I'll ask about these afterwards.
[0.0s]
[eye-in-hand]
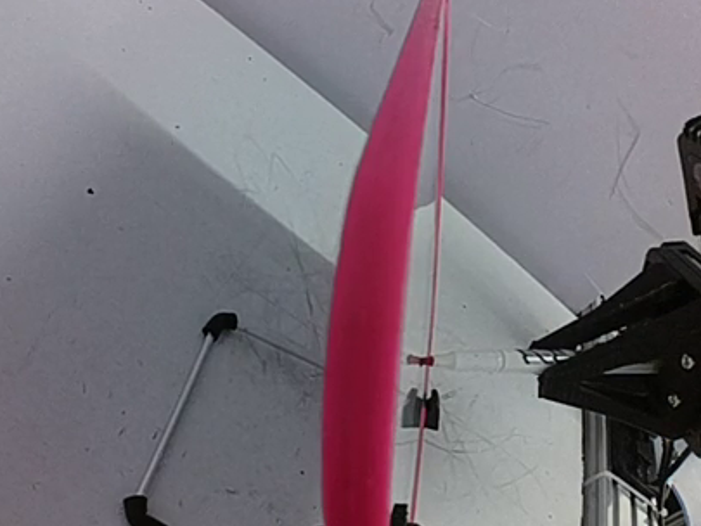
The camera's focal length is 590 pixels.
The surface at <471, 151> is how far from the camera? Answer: 69.2 centimeters.
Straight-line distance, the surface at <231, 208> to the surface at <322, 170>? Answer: 14.6 centimeters.
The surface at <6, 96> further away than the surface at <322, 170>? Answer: No.
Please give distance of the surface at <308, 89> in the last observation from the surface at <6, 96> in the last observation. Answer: 37.2 centimeters.
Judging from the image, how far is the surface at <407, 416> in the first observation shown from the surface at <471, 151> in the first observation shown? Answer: 38.4 centimeters.
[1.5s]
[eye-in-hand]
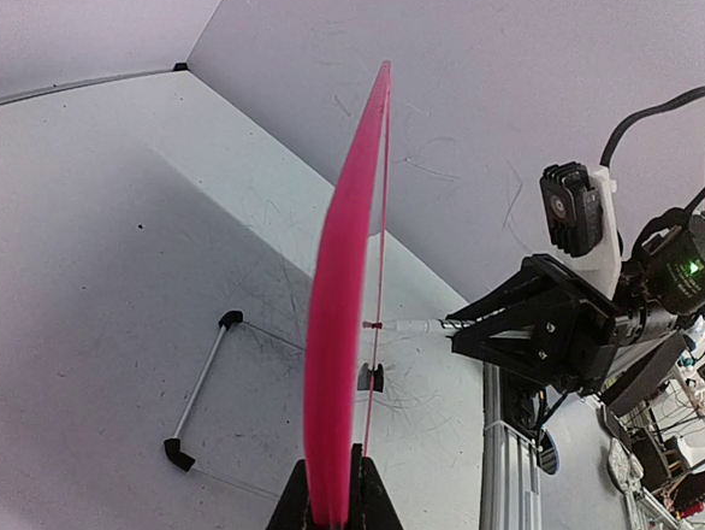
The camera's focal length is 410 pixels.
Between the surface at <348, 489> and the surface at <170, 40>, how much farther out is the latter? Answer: 52.1 centimeters.
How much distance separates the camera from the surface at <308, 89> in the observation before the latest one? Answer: 67.5 centimeters.
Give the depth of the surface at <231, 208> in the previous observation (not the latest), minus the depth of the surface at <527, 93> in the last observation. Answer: -12.6 centimeters.
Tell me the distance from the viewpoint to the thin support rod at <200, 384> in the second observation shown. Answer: 29.9 centimeters.
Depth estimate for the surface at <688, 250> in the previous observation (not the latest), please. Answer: 26.0 centimeters.
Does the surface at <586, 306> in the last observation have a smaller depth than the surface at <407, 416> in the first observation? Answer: Yes.
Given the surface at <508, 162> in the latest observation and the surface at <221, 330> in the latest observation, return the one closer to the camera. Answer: The surface at <221, 330> in the latest observation.
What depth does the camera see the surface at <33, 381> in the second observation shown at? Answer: 20.9 centimeters.
